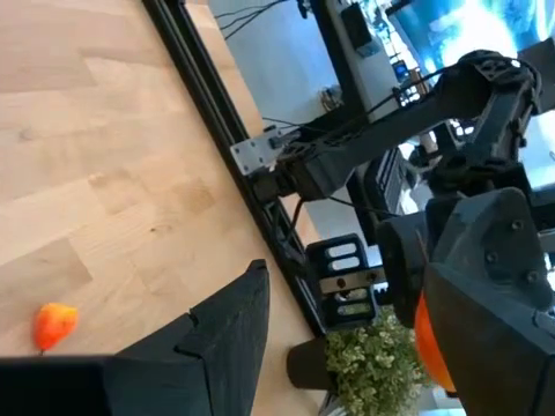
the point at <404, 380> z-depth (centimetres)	44.5
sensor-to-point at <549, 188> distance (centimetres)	17.7
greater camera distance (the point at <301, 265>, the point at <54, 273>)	point at <301, 265>
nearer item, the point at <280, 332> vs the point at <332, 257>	point at <332, 257>
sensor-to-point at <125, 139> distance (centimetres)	46.2
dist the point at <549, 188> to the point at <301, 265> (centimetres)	46.7
